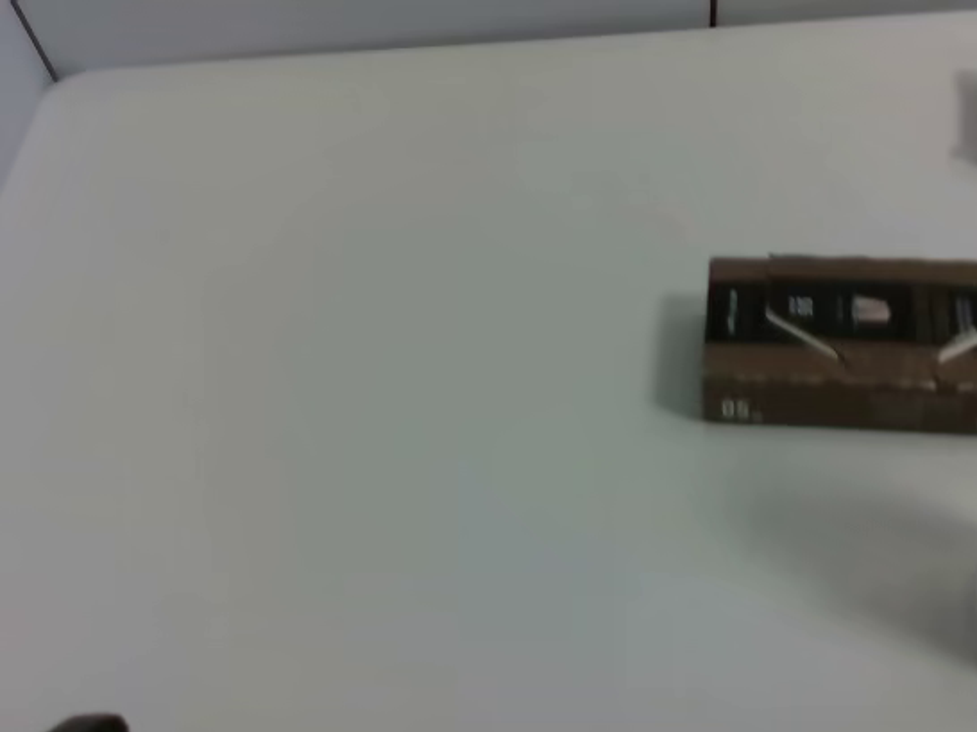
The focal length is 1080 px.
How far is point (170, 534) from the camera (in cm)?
46.6
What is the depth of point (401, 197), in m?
0.590
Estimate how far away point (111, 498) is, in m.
0.480
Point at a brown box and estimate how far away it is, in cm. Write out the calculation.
Position in the image: (890, 346)
Endpoints: (888, 429), (896, 258)
Span in the image = sqrt((896 - 888)^2 + (429 - 258)^2) = 171 px
Real span ≈ 7.7 cm
Depth = focal length * real span / span in the image = 1080 * 7.7 / 171 = 48.6 cm
